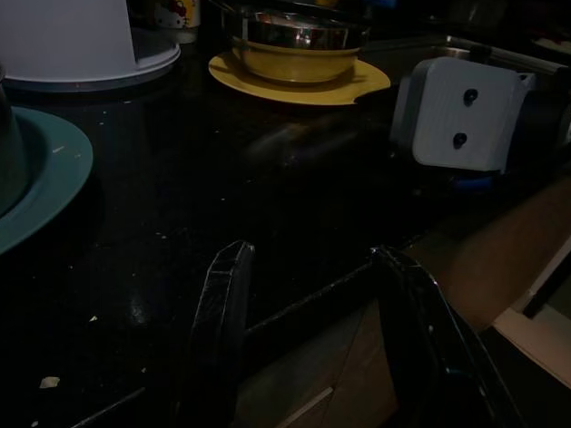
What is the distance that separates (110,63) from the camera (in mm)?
373

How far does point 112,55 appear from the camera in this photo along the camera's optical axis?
37.1 centimetres

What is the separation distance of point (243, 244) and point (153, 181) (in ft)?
0.581

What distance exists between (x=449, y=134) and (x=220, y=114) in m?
0.234

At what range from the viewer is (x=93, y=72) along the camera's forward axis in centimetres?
36.9

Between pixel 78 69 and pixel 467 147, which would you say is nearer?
pixel 467 147

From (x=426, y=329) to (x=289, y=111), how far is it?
0.340m

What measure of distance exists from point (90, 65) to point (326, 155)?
253mm

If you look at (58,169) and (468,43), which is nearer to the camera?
(58,169)

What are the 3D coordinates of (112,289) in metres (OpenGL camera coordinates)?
(-0.085, -0.037, -0.182)

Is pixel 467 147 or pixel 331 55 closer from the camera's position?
pixel 467 147

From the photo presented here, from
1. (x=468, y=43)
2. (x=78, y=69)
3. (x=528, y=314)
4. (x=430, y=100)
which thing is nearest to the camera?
(x=430, y=100)

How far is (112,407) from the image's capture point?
0.141 meters

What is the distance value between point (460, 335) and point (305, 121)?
1.051 feet

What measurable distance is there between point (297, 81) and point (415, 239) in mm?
251

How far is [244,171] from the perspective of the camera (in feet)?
0.924

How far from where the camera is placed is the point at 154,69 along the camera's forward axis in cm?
41.6

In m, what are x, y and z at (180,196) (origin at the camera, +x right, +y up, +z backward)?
(-0.070, 0.012, -0.248)

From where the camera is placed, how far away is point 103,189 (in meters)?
0.246

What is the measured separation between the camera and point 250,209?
0.244 m

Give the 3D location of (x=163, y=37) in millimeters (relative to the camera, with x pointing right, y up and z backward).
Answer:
(-171, 249, -517)

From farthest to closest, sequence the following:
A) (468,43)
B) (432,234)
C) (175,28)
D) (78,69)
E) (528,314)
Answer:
(528,314)
(468,43)
(175,28)
(78,69)
(432,234)

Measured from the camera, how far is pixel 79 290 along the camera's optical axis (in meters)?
0.179
